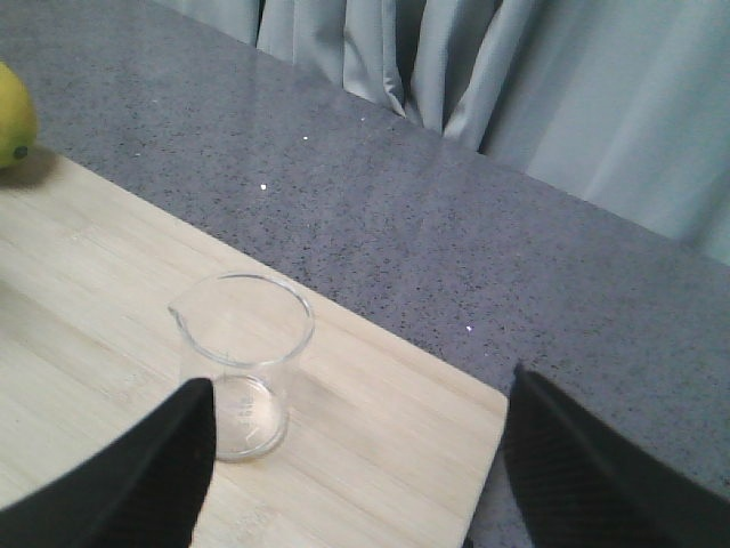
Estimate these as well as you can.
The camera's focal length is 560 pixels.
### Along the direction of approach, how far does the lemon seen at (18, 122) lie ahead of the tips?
22.4 cm

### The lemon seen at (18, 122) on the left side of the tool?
Yes

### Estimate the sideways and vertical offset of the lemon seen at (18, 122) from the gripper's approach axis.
Left 19.2 cm / up 3.3 cm

